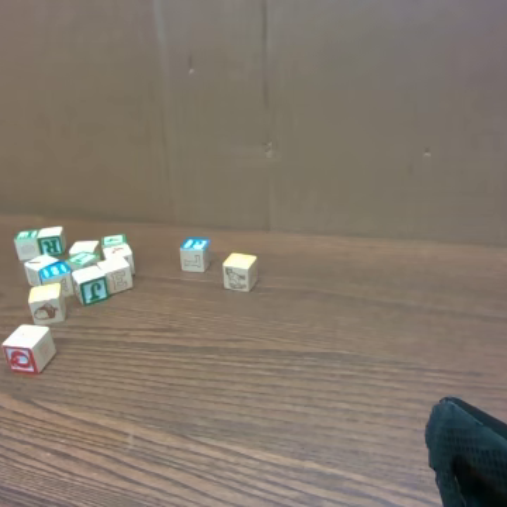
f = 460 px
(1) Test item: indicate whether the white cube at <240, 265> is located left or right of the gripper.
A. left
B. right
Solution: B. right
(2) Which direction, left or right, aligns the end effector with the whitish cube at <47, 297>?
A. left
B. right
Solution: A. left
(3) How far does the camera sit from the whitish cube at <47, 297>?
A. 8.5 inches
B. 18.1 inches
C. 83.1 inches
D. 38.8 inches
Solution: B. 18.1 inches
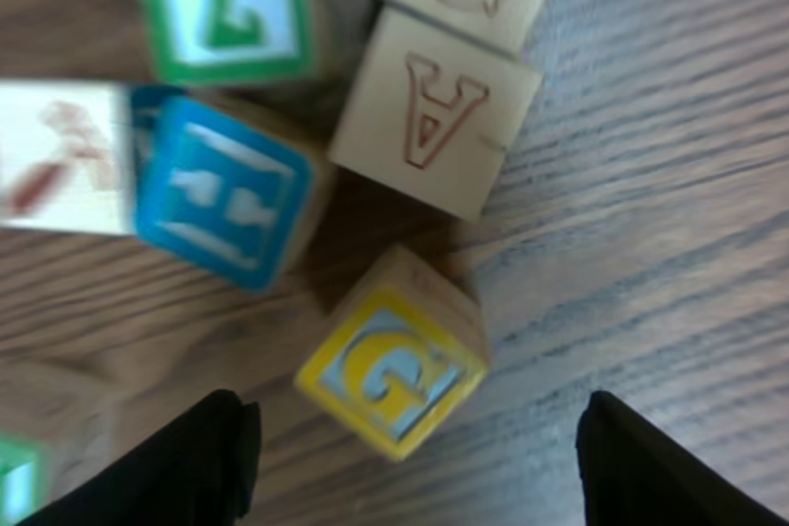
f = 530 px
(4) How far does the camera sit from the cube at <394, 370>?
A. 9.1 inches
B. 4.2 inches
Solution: B. 4.2 inches
